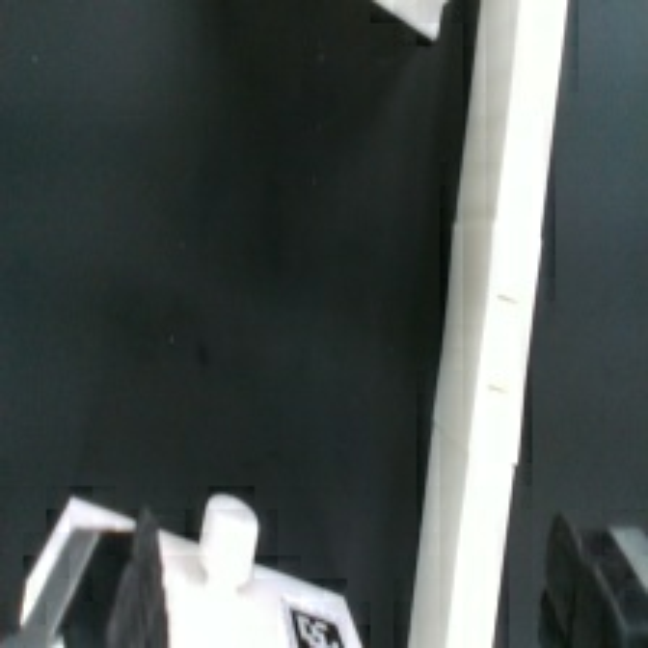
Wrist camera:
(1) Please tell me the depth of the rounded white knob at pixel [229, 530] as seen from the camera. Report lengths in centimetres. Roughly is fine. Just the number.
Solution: 16
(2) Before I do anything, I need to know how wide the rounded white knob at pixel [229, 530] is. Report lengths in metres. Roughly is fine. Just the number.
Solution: 0.02
